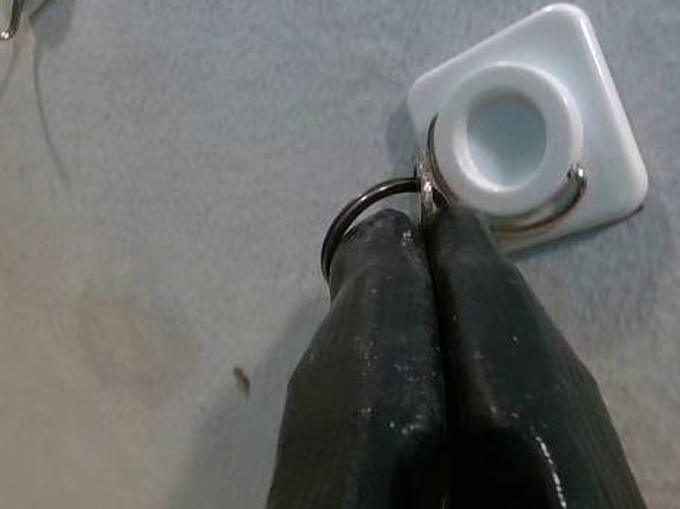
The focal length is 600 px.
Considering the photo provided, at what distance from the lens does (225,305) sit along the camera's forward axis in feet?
0.638

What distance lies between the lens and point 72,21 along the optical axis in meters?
0.231

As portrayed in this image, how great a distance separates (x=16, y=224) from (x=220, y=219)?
15.2 centimetres

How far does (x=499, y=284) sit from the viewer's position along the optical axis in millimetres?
73

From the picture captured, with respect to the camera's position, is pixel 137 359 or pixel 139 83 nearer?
pixel 139 83

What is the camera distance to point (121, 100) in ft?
0.710

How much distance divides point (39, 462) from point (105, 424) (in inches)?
3.07

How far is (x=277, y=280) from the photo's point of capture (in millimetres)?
176

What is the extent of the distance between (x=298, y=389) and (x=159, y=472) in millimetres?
193

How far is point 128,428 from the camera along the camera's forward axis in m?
0.247

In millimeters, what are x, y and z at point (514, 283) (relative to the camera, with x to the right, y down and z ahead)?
(23, 4, 76)

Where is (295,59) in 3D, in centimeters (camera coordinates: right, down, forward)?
(-1.2, -5.3, 15.8)

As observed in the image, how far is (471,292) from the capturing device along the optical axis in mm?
71

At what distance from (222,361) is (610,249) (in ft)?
0.429

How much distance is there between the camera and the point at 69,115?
0.795ft

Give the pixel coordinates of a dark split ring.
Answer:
[353,214]

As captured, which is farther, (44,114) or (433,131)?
(44,114)

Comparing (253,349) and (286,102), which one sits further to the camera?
(253,349)
